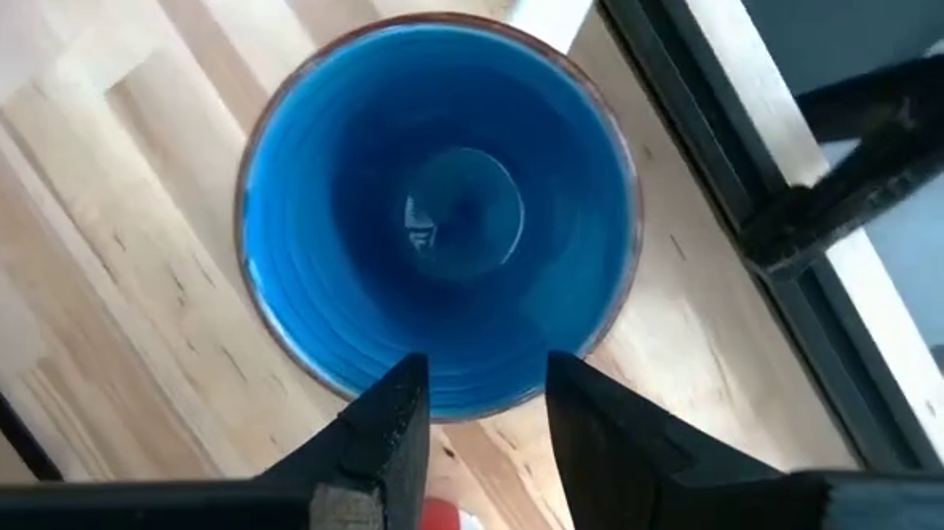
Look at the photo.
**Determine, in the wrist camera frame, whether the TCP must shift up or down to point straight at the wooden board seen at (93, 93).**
Up.

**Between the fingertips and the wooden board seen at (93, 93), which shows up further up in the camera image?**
The wooden board seen at (93, 93).

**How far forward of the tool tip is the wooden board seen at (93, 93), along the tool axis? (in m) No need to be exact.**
0.13 m.

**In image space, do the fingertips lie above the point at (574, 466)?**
Yes.

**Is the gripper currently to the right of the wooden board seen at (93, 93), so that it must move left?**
Yes.

